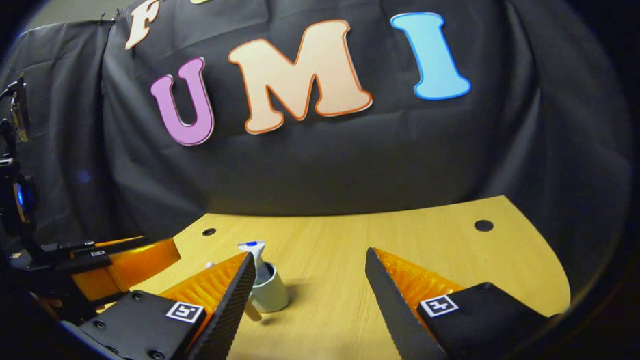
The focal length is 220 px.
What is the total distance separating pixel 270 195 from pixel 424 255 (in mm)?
496

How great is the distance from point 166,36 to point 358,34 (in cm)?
63.5

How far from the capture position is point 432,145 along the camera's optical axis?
0.541m

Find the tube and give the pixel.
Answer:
(253, 251)

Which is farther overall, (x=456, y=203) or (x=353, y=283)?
(x=456, y=203)

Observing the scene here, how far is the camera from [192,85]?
52.8 centimetres

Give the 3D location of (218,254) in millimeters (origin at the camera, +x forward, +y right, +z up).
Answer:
(558, -290, -253)

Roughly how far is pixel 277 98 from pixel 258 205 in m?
0.406

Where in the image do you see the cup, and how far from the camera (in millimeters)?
(273, 295), 335 millimeters

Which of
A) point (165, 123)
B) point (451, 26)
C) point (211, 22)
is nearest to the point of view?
point (451, 26)

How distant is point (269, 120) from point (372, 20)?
447 millimetres

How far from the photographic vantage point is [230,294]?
91 mm

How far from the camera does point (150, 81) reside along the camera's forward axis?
50.5 centimetres

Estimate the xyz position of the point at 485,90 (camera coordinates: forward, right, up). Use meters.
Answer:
(0.442, 0.482, 0.273)

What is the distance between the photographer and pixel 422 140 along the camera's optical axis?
0.541 m

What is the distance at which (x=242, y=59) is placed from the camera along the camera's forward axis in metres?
0.509

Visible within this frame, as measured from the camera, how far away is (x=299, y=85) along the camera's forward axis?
0.534m

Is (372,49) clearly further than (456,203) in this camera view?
No

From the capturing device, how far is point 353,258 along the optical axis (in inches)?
18.86
